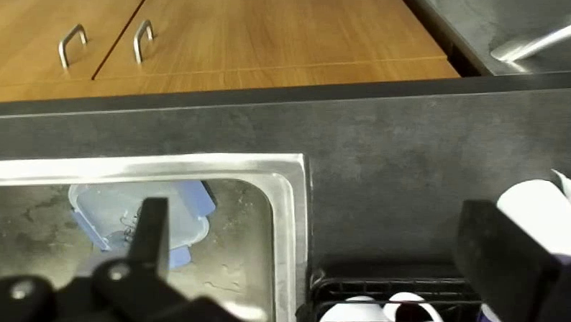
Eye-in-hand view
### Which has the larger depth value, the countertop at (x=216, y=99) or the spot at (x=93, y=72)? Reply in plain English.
That's the spot at (x=93, y=72).

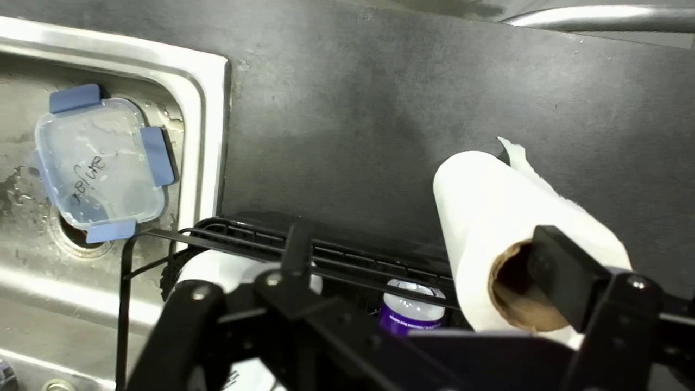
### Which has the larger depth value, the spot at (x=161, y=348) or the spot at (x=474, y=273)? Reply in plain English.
That's the spot at (x=474, y=273).

